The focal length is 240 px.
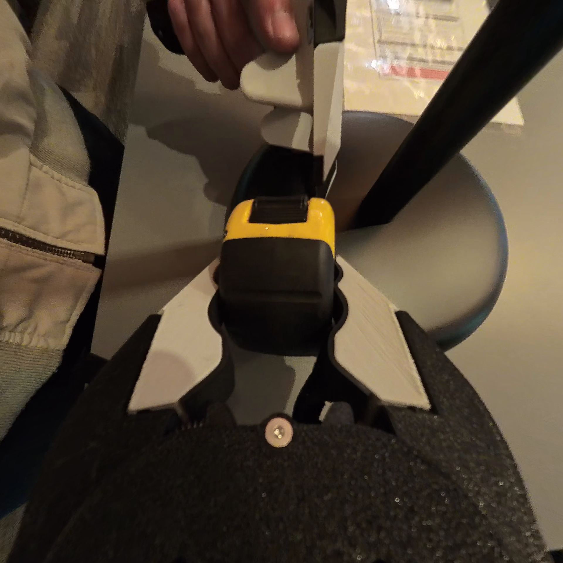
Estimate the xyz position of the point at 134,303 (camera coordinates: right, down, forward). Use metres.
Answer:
(-0.121, 0.018, 0.194)

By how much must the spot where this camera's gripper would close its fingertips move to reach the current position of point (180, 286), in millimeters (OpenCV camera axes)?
(-85, 19, 49)

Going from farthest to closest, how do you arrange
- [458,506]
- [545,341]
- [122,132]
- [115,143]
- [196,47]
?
[122,132] > [115,143] > [545,341] > [196,47] > [458,506]

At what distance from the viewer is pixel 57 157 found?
18.9 cm

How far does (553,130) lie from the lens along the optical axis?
283 millimetres

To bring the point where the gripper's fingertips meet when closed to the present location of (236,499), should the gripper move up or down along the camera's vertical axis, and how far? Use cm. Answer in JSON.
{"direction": "down", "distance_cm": 5.4}

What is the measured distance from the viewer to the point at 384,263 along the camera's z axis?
0.183 metres

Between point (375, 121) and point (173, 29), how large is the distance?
17.6cm

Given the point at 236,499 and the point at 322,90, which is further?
the point at 322,90

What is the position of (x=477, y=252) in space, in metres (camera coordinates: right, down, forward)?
(0.159, -0.023, 0.192)

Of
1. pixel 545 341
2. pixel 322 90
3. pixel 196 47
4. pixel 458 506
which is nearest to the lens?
pixel 458 506

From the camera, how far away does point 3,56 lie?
147 millimetres

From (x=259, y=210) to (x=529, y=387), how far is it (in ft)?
0.858

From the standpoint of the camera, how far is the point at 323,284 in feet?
0.299

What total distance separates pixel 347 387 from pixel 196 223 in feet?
0.649

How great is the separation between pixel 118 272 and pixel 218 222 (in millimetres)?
94

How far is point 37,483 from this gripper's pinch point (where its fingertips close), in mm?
128

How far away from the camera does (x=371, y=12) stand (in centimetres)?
31.9

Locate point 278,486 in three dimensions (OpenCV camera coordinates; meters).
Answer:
(-0.001, 0.038, 0.044)

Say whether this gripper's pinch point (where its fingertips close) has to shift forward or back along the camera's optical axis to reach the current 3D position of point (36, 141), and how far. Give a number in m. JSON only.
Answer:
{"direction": "forward", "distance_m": 0.029}

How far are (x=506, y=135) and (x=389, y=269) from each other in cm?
25.7

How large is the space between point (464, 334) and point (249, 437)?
19.2 centimetres

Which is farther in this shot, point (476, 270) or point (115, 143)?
point (115, 143)

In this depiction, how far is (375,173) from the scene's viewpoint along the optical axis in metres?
0.206

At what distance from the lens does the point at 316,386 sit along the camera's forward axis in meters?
0.178

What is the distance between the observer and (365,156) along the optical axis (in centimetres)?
21.1

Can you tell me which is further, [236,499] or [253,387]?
[253,387]
